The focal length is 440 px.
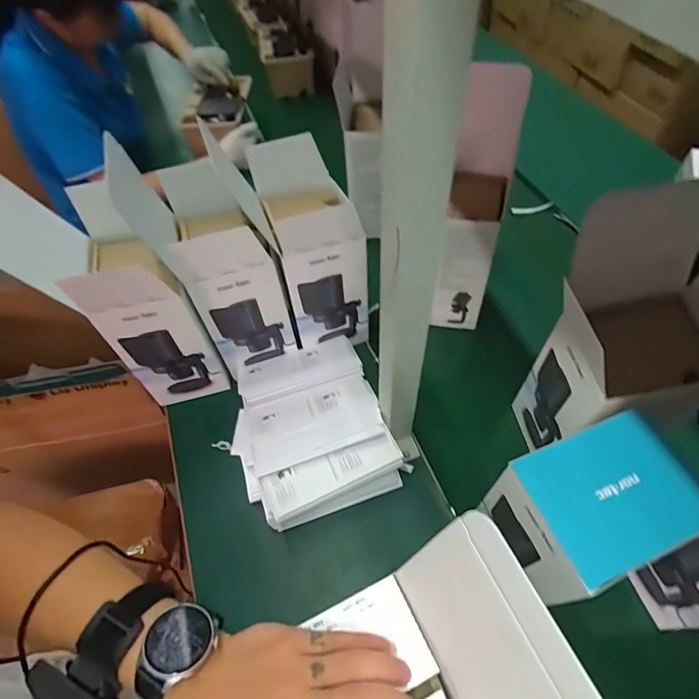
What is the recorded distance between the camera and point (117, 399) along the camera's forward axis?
1.045 meters

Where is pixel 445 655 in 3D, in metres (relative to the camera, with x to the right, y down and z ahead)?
(0.068, 0.214, 0.308)

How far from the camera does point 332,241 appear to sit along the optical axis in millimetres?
556

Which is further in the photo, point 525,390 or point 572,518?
point 525,390

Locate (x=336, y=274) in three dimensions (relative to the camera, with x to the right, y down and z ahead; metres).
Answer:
(-0.018, -0.104, 0.610)

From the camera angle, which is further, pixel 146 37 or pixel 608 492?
pixel 146 37

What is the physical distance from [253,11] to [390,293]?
1318mm

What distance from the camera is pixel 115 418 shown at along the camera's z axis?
42.22 inches

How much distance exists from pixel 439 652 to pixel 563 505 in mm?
162

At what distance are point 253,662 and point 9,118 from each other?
126.3cm

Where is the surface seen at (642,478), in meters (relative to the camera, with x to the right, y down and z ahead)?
(0.259, 0.114, 0.389)

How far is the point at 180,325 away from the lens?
574mm

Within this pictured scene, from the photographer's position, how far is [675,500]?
37.9cm

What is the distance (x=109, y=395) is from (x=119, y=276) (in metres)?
0.660

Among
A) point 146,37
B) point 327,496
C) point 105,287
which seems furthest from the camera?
point 146,37

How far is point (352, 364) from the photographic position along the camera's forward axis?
26.87 inches

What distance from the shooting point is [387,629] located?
0.328m

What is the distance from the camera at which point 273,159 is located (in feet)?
1.939

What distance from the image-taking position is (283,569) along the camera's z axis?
579 millimetres

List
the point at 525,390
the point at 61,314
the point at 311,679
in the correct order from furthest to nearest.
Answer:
the point at 61,314 > the point at 525,390 > the point at 311,679

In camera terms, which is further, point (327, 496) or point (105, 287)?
point (327, 496)

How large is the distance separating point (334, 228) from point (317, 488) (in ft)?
1.084

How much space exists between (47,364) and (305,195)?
1110 millimetres
